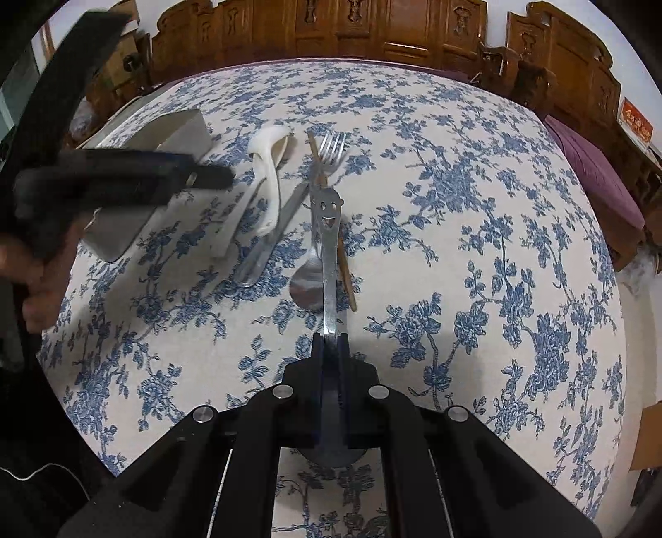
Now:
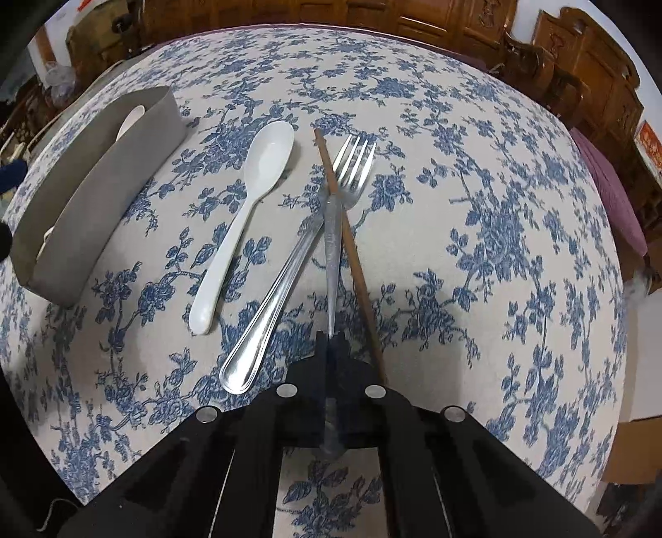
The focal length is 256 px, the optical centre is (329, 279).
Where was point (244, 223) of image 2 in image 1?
[256, 188]
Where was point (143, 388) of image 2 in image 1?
[171, 299]
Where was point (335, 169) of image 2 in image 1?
[319, 154]
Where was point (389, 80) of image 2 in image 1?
[365, 96]
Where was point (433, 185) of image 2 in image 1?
[393, 158]
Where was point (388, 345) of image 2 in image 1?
[357, 250]
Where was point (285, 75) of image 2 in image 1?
[284, 101]
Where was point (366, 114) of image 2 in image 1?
[344, 121]
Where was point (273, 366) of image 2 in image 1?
[273, 267]
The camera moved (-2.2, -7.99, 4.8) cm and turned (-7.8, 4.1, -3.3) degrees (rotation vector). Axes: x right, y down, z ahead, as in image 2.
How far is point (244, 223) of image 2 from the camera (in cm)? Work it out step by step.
Match in image 1: (256, 188)
Lens distortion: too large to triangulate
Depth by eye ~ 15.1 cm
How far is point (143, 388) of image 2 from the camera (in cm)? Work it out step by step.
Match in image 1: (171, 299)
Lens distortion: too large to triangulate
Depth by eye ~ 11.3 cm
